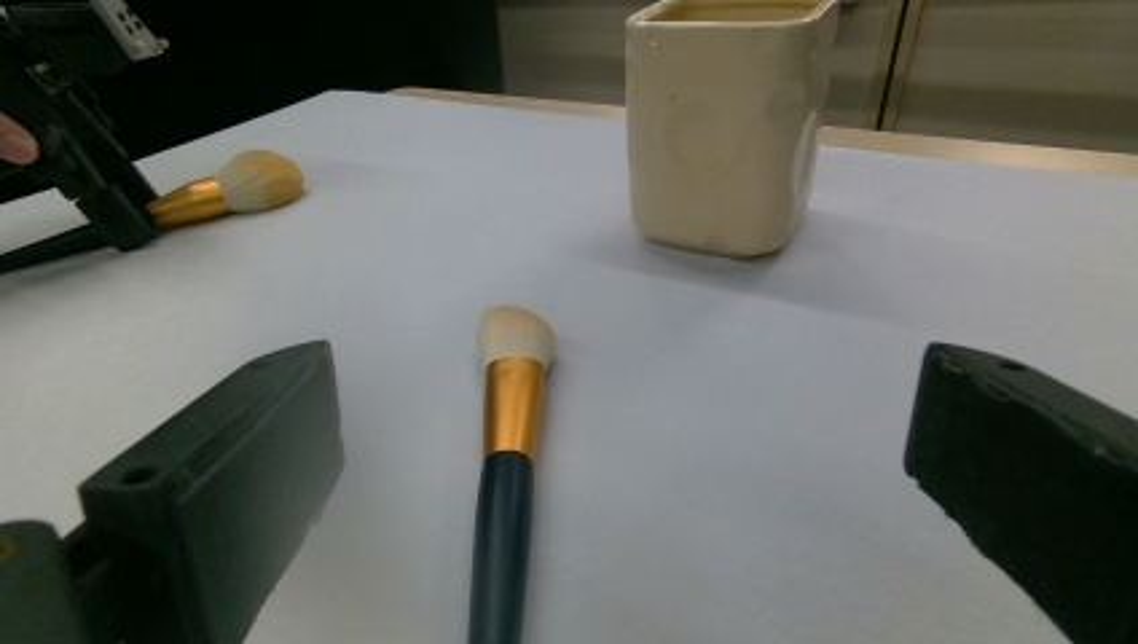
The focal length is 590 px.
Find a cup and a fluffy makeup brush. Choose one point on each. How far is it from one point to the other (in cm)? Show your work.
Cup: at (726, 57), depth ≈ 23.5 cm
Fluffy makeup brush: at (259, 181), depth ≈ 39.0 cm
Difference in the image plane ≈ 27.2 cm
Depth difference = 39.0 - 23.5 = 15.5 cm
Total distance = √(difference in the image plane² + depth difference²) = √(27.2² + 15.5²) = 31.3 cm
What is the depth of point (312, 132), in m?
0.54
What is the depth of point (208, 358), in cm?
26.6
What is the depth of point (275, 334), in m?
0.28
